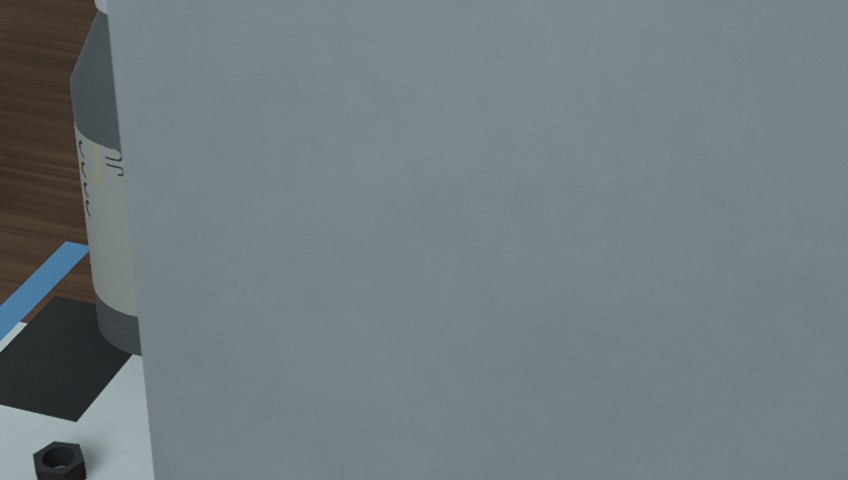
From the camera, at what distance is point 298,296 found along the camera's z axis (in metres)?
0.282

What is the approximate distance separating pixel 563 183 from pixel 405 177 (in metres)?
0.029

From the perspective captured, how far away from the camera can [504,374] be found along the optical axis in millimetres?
272

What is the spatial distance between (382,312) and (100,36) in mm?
171

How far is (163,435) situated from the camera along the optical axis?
316 millimetres

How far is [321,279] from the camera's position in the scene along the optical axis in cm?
27.8

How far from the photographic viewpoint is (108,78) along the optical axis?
406 mm

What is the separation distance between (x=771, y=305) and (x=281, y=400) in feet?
0.344

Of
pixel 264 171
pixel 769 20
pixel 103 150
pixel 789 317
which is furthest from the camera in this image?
pixel 103 150

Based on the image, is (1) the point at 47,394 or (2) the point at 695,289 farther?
(1) the point at 47,394

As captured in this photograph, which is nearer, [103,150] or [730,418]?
[730,418]

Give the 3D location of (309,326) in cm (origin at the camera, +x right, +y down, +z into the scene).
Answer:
(-2.2, 1.7, 28.5)

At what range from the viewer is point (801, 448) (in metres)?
0.255

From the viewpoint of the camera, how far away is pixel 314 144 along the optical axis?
0.263 m

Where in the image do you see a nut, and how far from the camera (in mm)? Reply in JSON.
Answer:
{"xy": [60, 458], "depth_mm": 405}

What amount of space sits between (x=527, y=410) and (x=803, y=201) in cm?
7.0

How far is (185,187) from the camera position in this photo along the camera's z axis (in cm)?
27.9

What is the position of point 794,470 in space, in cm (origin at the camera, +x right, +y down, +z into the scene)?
(6.6, 4.1, 25.8)
